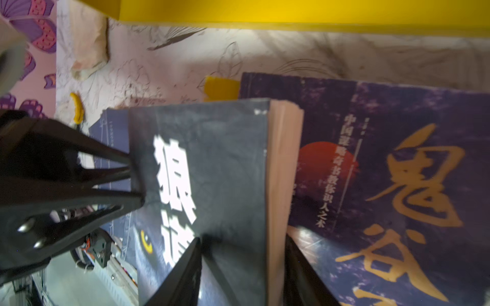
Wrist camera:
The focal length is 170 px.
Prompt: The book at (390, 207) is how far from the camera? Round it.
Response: Around 4 inches

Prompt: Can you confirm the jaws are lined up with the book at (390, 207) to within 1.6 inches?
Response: No

